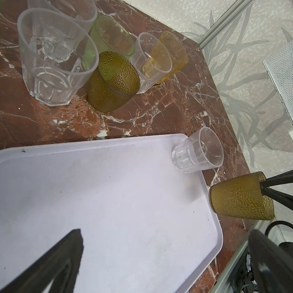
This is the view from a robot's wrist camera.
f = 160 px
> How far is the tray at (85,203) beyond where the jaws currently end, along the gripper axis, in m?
Roughly 0.116 metres ahead of the tips.
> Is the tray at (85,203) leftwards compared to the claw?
Yes
